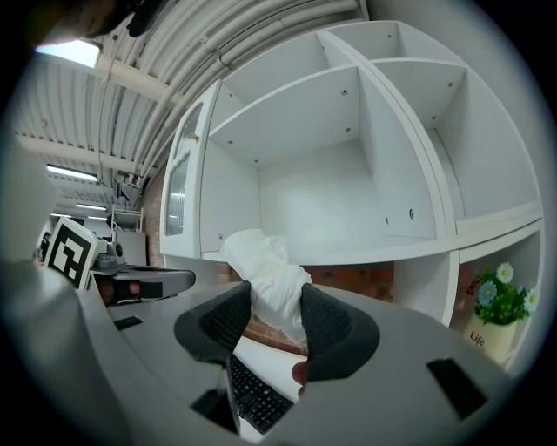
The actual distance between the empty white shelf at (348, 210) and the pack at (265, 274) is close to 32.5 cm.
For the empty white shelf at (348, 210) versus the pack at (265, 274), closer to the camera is the pack.
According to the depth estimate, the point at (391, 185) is 19.9 cm from the camera.
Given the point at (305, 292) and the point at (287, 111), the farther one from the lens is the point at (287, 111).
